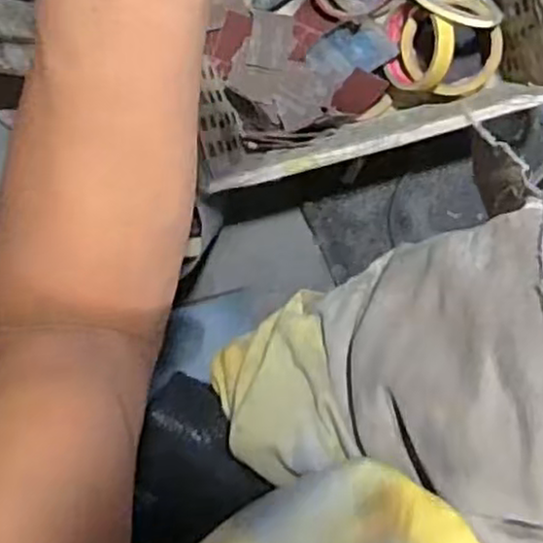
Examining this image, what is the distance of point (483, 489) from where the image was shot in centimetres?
35.6

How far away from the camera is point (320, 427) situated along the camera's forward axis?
0.406 metres

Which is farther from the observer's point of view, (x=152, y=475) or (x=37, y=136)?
(x=152, y=475)

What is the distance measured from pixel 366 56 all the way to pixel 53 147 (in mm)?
462

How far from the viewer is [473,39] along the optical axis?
0.680 metres

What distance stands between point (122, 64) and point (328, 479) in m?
0.184

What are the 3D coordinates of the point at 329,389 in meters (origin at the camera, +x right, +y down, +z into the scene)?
(0.034, 0.063, 0.415)

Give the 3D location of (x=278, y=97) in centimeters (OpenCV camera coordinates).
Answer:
(0.7, -17.2, 69.1)

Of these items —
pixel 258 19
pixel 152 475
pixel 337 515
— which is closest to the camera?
pixel 337 515

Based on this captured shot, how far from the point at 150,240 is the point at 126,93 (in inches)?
3.06

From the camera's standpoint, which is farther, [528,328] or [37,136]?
[528,328]

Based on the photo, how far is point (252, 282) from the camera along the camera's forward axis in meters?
0.791

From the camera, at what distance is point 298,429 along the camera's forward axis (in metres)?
0.407

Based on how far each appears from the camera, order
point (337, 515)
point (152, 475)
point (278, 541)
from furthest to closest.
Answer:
point (152, 475), point (337, 515), point (278, 541)

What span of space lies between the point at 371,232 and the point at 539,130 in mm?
205

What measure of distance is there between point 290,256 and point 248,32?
0.242m

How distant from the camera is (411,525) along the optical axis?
1.101 feet

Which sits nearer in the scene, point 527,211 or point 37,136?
point 37,136

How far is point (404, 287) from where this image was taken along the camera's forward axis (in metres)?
0.404

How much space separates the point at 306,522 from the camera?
28.9 centimetres

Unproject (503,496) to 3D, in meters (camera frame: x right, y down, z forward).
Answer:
(0.112, 0.106, 0.354)

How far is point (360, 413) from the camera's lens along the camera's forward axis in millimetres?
392

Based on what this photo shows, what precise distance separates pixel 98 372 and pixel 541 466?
20.0cm
